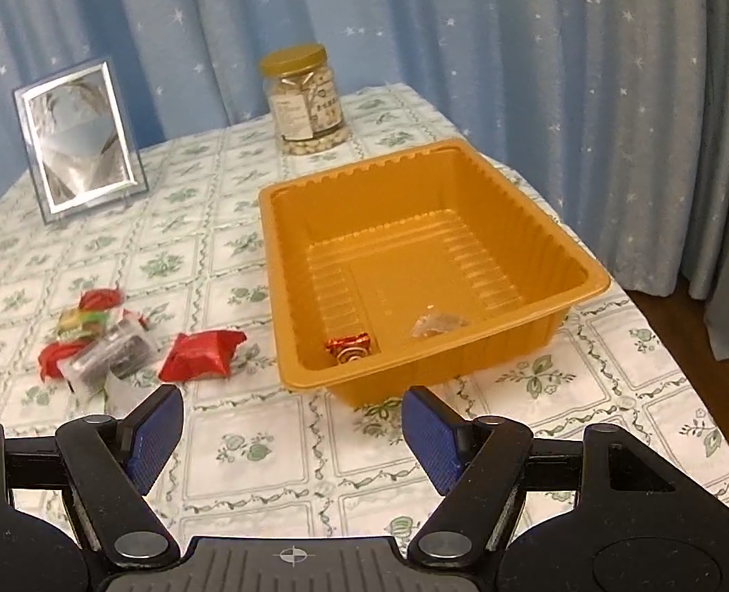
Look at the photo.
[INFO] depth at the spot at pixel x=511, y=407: 13 in
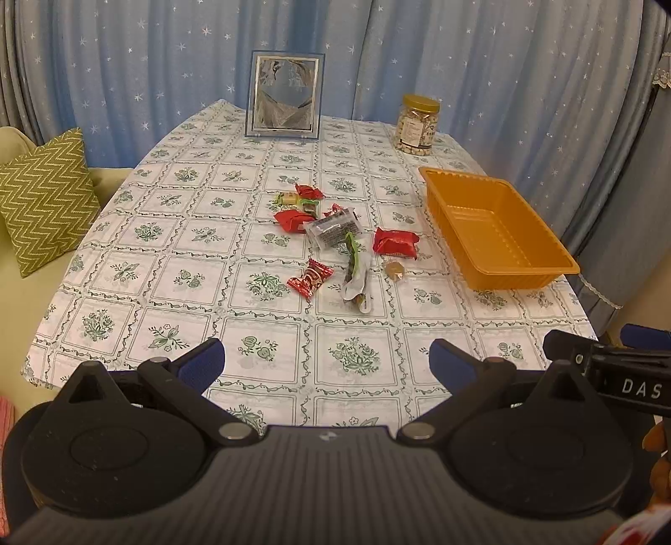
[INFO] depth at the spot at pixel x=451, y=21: 27 in
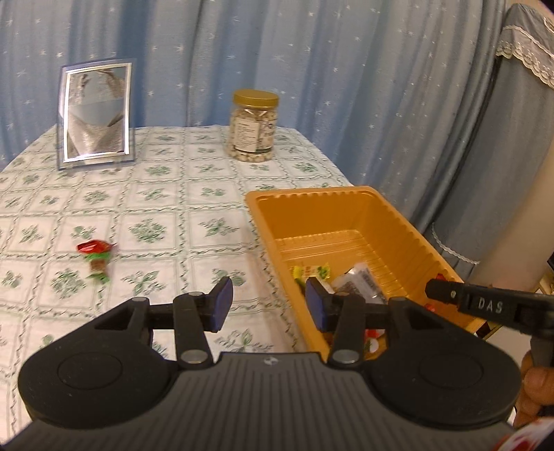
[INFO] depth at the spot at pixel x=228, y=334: 9 in
